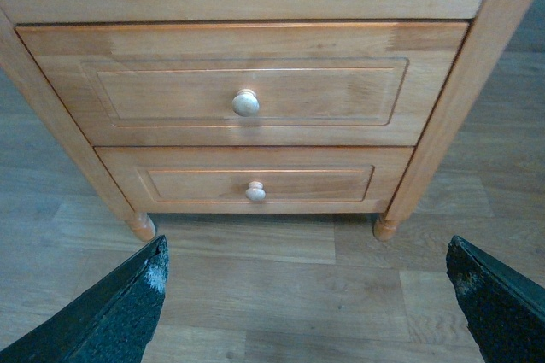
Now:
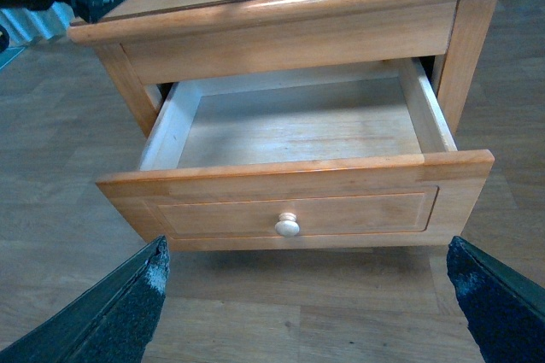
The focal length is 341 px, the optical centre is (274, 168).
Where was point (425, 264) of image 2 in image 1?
[396, 279]
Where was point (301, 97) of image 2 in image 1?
hidden
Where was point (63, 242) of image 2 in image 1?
out of view
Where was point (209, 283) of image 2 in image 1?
hidden
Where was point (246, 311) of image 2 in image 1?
[177, 337]
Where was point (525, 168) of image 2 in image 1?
[501, 171]
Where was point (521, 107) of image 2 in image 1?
[496, 103]
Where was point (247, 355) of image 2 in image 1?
out of view
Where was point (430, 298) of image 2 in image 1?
[400, 322]
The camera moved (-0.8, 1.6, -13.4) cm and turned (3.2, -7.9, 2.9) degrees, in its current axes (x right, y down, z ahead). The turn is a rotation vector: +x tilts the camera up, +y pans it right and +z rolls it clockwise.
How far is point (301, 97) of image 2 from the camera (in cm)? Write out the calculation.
Same point in image 1: hidden, so can't triangulate
Depth by eye ≈ 54.4 cm
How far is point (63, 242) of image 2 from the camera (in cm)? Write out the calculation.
Same point in image 1: out of view, so can't triangulate
Depth by eye ≈ 80.5 cm
